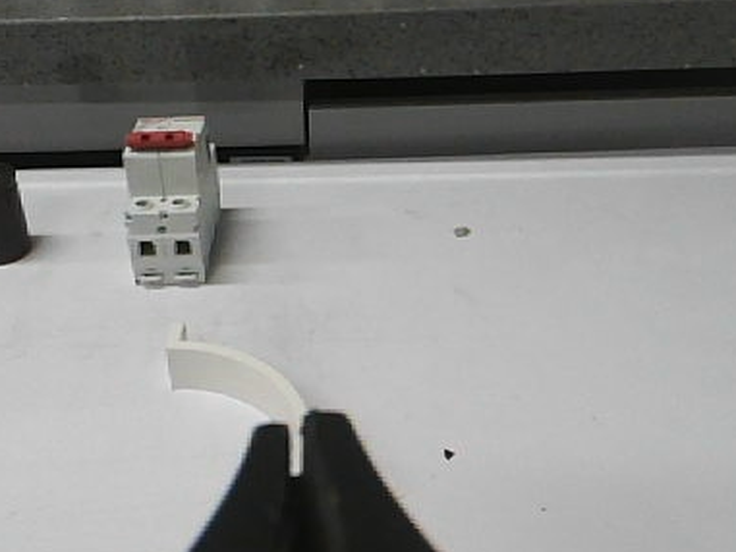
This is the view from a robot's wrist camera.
Not the pixel distance, the real one: how far is the spot at pixel [358, 8] from the spot at pixel [443, 315]? Roughly is fine.
about 19 cm
What is the Euclidean distance between the spot at pixel [611, 87] and the spot at pixel [592, 186]? Roughly is fine.
about 7 cm
Is the spot at pixel [358, 8] more than 32 cm from where the picture was taken?
yep
